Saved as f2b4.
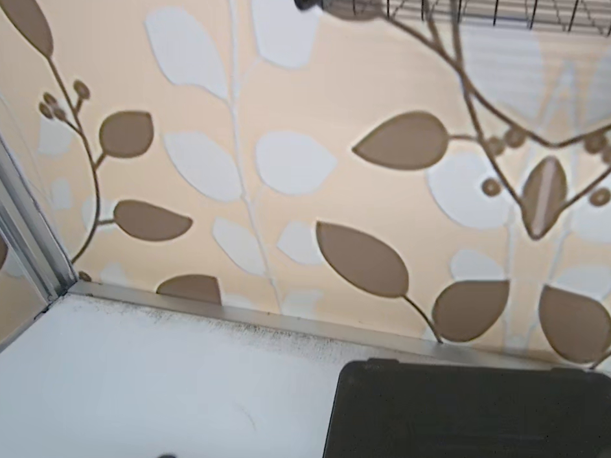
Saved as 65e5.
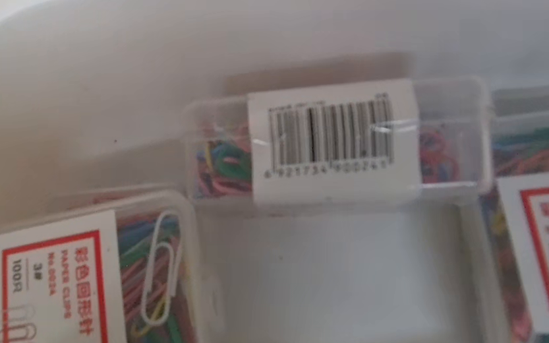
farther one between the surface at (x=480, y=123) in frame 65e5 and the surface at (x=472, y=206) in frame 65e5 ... surface at (x=472, y=206) in frame 65e5
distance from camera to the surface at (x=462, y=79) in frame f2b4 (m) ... 0.317
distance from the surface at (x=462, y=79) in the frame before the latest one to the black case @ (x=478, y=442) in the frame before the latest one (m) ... 0.252
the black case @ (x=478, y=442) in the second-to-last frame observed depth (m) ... 0.297
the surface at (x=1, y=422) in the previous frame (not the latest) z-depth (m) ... 0.488
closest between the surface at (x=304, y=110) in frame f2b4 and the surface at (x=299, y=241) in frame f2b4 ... surface at (x=304, y=110) in frame f2b4
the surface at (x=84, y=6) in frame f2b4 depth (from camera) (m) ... 0.415
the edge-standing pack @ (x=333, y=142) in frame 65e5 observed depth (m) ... 0.108
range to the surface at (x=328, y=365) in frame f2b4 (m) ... 0.467
